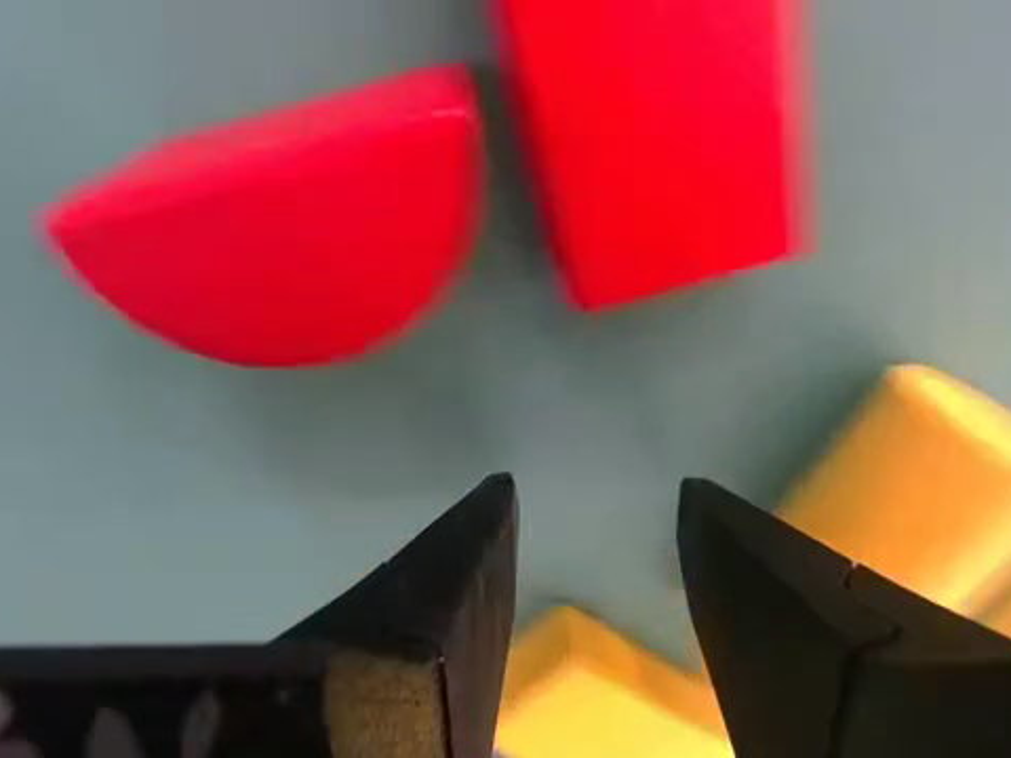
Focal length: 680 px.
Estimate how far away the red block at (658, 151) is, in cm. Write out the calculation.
Actual size: about 2.9 cm
Edge pixels: (533, 153), (796, 150)
Size in the image = sqrt((796 - 533)^2 + (153 - 150)^2) = 263 px
Distance from the camera = focal length * actual size / size in the image = 680 * 2.9 / 263 = 7.5 cm
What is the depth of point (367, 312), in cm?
6.7
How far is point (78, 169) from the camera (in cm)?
8.3
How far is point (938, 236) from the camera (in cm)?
9.8
